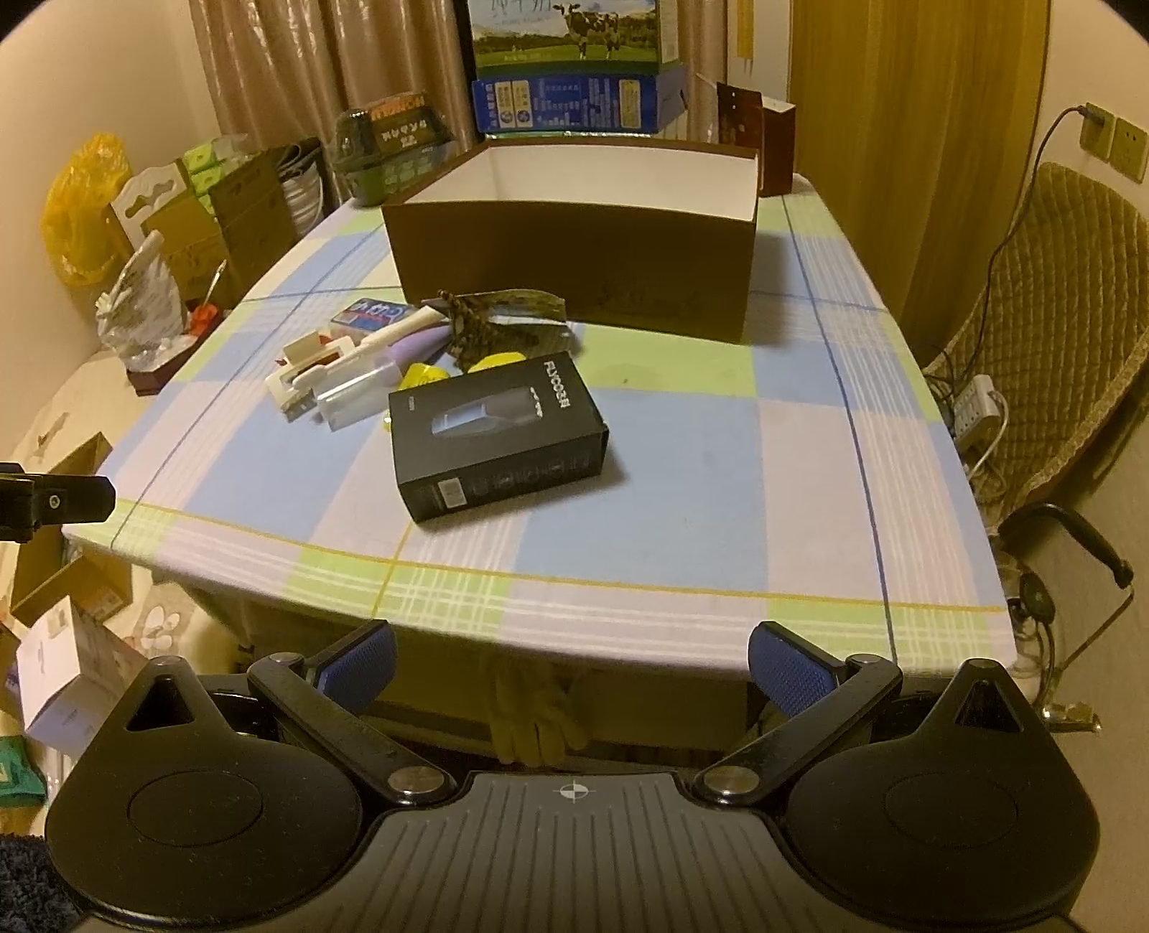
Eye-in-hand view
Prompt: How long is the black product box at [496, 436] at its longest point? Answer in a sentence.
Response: My estimate is 12.8 cm.

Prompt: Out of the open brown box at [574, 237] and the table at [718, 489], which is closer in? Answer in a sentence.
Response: The nearer one is the table.

